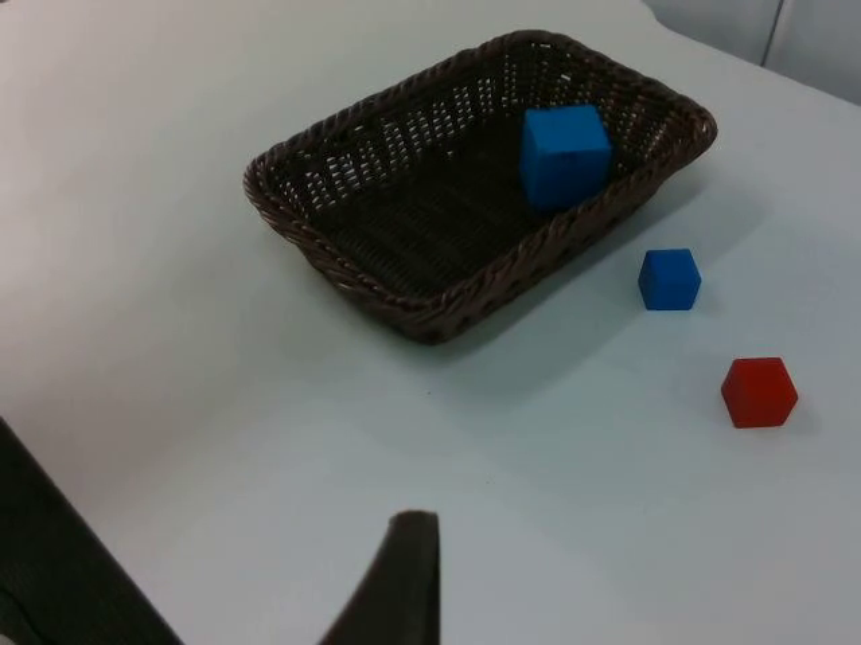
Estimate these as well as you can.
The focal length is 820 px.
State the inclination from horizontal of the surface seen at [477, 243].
1°
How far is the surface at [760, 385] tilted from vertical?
81°
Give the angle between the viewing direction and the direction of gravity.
44°
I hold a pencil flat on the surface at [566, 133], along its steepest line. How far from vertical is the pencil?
88°
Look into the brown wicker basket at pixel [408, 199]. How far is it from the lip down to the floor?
5.7 centimetres
